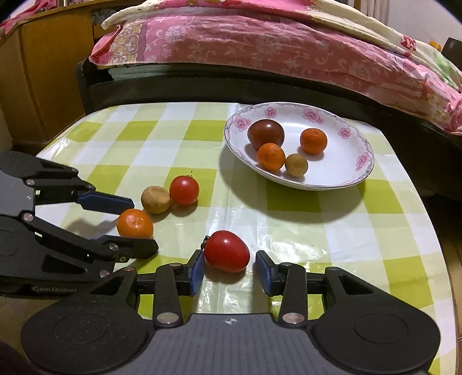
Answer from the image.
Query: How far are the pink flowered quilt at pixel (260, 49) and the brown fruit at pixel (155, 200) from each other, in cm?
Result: about 28.7 centimetres
